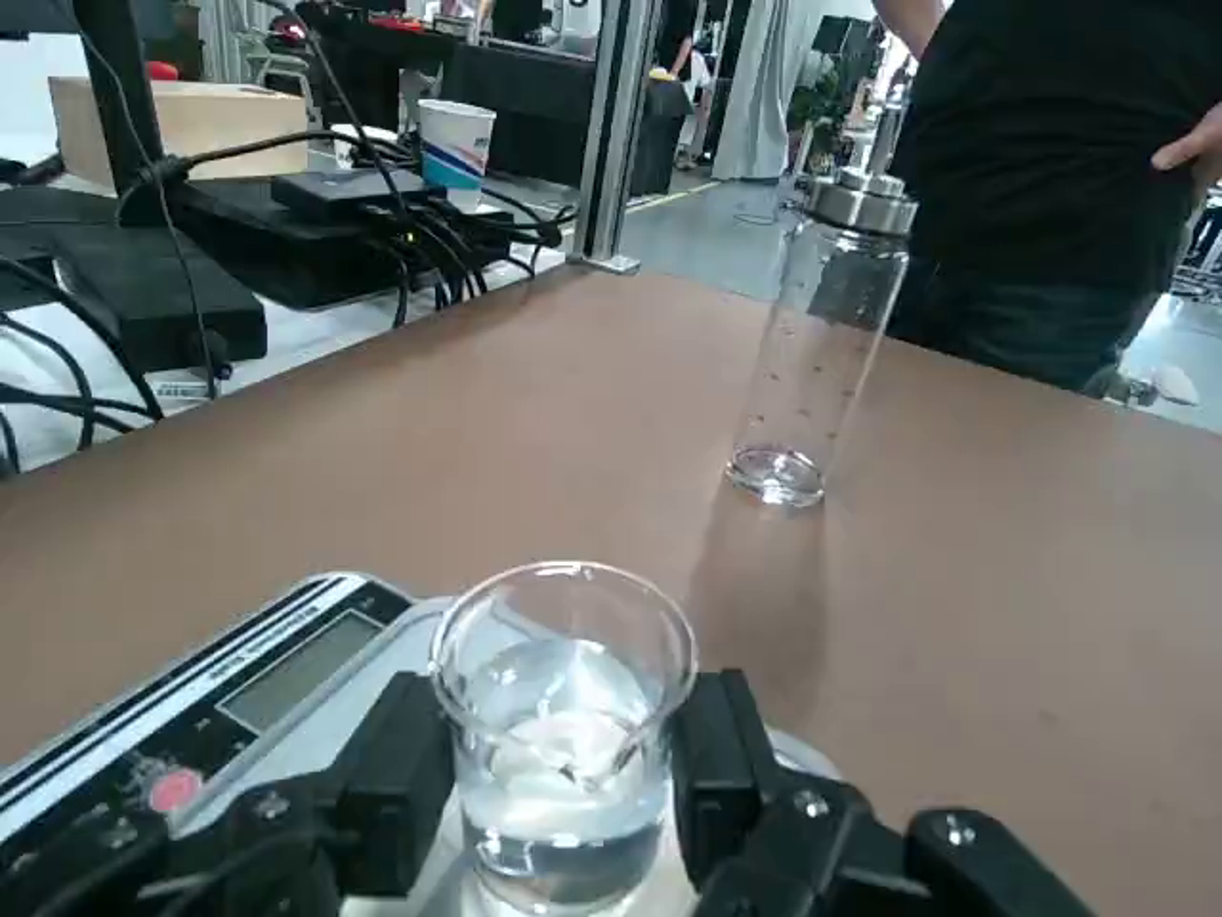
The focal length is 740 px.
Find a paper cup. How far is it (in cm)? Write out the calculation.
Position in the image: (459, 153)
Edges: (443, 186), (459, 102)
Size in pixels = √((459 - 443)² + (186 - 102)²) = 86 px
Real size ≈ 7.7 cm
Distance = focal length · real size / size in pixels = 740 · 7.7 / 86 = 66.3 cm
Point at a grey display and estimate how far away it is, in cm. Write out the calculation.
Position in the image: (306, 671)
Edges: (239, 720), (375, 621)
Size in pixels = √((375 - 239)² + (720 - 621)²) = 168 px
Real size ≈ 5.3 cm
Distance = focal length · real size / size in pixels = 740 · 5.3 / 168 = 23.3 cm
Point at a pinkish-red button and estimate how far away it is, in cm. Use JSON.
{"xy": [178, 786], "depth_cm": 19.2}
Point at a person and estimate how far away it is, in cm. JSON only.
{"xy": [1051, 174], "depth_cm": 74.8}
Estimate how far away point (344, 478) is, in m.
0.362
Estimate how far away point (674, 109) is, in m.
5.114
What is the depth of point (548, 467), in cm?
40.3
